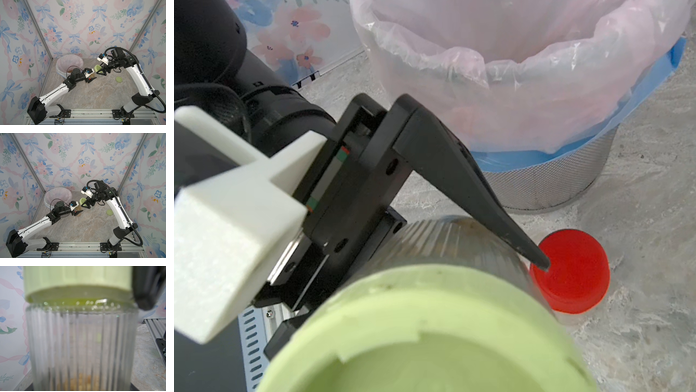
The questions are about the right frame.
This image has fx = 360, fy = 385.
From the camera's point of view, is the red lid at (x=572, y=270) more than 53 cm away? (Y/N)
N.
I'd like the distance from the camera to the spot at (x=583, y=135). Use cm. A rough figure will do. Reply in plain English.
The camera sees the spot at (x=583, y=135) at a depth of 30 cm.
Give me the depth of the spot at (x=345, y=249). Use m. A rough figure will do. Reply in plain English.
The z-distance from the camera to the spot at (x=345, y=249) is 0.17 m.
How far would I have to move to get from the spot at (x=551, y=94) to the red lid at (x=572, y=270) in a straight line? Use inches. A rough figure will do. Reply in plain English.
Going straight from the spot at (x=551, y=94) to the red lid at (x=572, y=270) covers 6 in.
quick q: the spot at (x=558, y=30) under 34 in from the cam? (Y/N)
Y.
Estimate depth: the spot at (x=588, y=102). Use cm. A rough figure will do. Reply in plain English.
The camera is separated from the spot at (x=588, y=102) by 25 cm.
